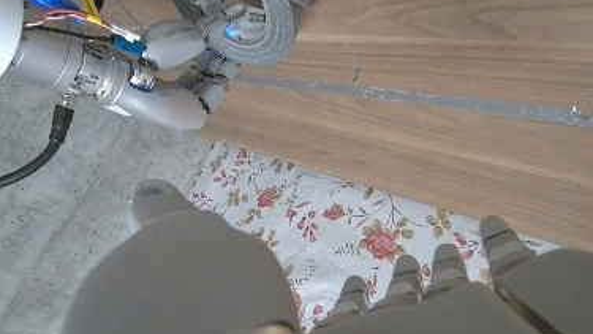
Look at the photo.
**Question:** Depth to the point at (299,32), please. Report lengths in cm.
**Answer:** ~44.7 centimeters

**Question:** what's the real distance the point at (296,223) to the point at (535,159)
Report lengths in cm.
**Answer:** ~43.6 centimeters

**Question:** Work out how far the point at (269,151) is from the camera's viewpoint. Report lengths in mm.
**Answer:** ~803 millimeters

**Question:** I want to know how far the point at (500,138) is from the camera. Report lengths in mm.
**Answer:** ~396 millimeters

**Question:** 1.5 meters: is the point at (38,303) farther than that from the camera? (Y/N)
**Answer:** N

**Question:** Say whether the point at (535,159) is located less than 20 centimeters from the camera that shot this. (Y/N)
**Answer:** N

